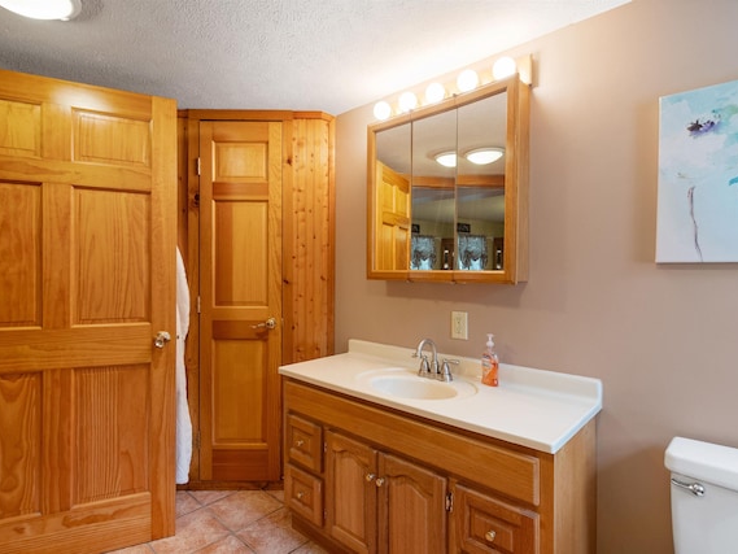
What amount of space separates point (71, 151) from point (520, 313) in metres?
2.00

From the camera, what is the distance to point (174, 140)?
6.19ft

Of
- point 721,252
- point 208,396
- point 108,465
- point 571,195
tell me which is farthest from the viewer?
point 208,396

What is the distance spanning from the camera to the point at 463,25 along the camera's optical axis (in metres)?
1.53

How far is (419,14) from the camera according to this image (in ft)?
4.80

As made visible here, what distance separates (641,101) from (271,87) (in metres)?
1.58

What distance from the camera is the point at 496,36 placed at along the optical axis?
5.24 feet

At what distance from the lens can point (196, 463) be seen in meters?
2.32

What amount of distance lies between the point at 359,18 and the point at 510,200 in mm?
871

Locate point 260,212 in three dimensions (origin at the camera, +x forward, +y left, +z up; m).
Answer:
(2.31, 0.62, 0.37)

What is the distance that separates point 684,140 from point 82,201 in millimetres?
2266

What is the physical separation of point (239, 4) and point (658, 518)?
7.33 ft

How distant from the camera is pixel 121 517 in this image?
5.98ft

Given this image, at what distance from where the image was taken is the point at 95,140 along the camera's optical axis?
5.75 feet

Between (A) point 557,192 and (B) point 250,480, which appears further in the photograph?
(B) point 250,480

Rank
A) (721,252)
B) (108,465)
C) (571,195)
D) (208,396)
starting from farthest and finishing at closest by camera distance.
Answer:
(208,396) → (108,465) → (571,195) → (721,252)

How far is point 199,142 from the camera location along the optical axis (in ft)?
7.45

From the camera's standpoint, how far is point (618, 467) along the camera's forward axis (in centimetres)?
142

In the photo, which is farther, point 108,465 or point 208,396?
point 208,396

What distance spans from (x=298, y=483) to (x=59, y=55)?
2.16m

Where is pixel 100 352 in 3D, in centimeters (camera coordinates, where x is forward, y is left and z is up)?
(176, 118, -33)

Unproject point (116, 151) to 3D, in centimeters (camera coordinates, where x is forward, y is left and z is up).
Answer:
(179, 113, 56)

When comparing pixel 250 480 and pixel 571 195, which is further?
pixel 250 480
